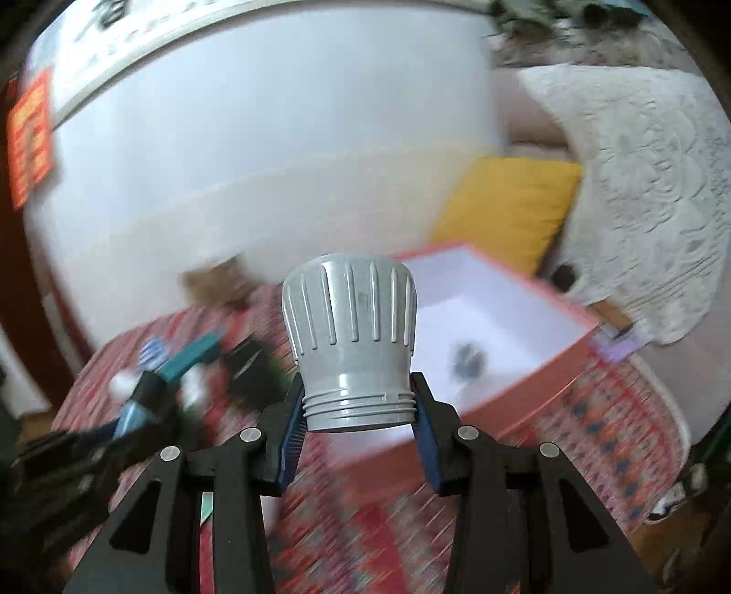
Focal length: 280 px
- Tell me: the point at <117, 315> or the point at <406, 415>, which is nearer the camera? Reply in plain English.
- Of the point at <406, 415> and the point at <117, 315>, the one nearer the lens is the point at <406, 415>.
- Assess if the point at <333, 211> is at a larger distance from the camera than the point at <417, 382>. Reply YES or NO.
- YES
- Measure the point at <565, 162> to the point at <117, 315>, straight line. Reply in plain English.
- The point at <565, 162> and the point at <117, 315> sit about 58.7in from each other.
